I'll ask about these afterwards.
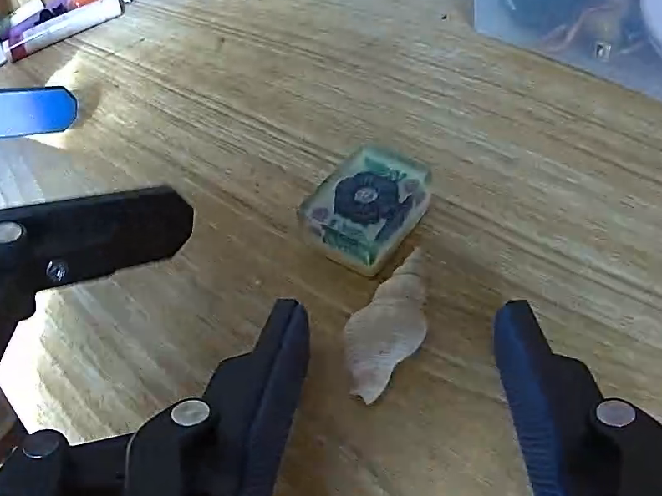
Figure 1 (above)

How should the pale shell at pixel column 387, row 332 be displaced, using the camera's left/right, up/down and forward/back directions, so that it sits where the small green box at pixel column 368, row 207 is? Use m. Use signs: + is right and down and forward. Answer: (-0.006, -0.029, +0.025)
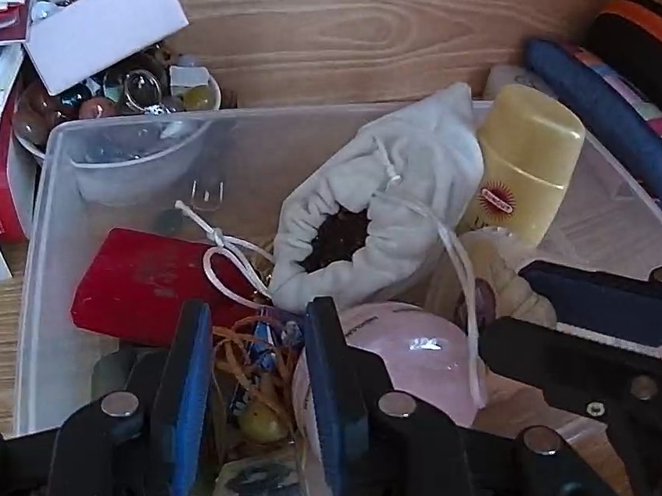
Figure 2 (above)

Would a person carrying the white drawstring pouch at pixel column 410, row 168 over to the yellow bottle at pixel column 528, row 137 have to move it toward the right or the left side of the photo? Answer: right
